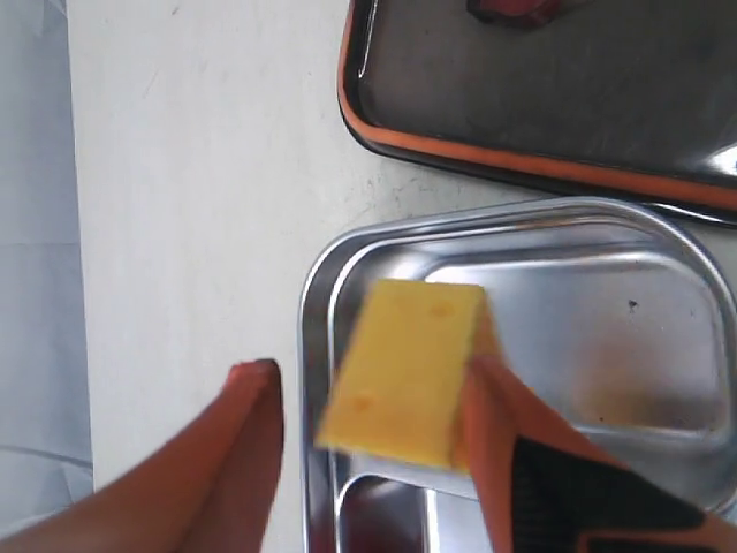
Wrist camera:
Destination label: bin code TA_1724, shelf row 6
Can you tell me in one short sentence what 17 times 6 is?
17 times 6 is 102.

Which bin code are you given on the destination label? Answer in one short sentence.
The bin code is TA_1724.

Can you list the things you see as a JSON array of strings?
["yellow block", "metal tray with compartments", "dark tray with an orange rim", "dark red object", "pale tabletop", "gripper fingers"]

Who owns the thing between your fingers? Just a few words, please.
I can't tell from a photo.

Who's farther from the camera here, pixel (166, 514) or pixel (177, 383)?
pixel (177, 383)

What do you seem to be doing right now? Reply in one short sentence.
I seem to be picking up or placing a yellow block at a metal tray.

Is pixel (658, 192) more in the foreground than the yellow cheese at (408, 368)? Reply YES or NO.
NO

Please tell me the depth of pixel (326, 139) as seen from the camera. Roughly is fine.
299 mm

